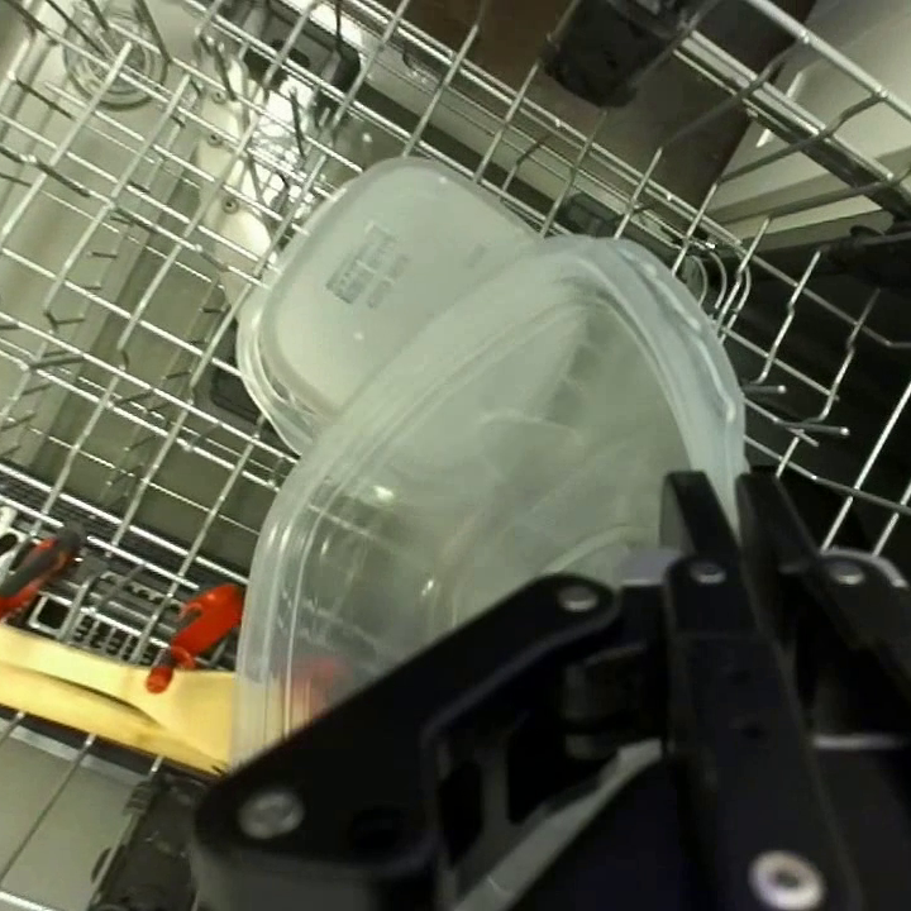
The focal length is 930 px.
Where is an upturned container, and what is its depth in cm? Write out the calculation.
Pixel: (378, 267)
Endpoints: (249, 385), (475, 182)
Size in pixels = sqrt((475 - 249)**2 + (385 - 182)**2) = 304 px
True size ~ 15.0 cm
Distance = focal length * true size / size in pixels = 930 * 15.0 / 304 = 45.9 cm
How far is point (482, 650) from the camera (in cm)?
10.9
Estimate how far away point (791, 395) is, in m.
0.617
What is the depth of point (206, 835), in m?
0.081
